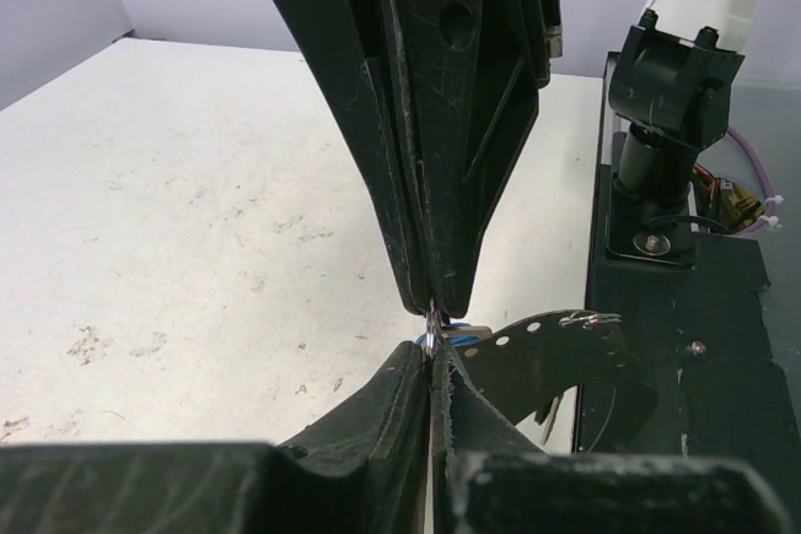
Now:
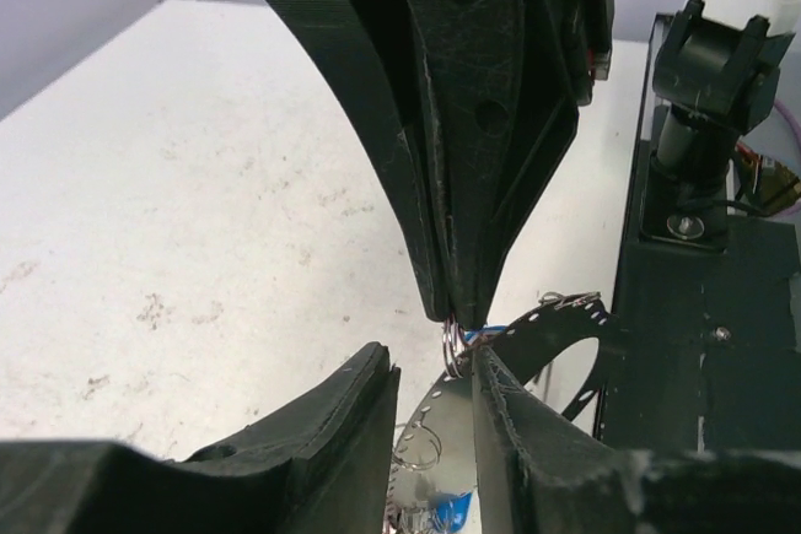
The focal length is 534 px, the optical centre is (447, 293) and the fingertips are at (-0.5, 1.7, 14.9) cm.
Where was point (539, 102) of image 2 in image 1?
[499, 52]
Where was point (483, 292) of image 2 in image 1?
[462, 268]
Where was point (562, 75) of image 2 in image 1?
[519, 30]
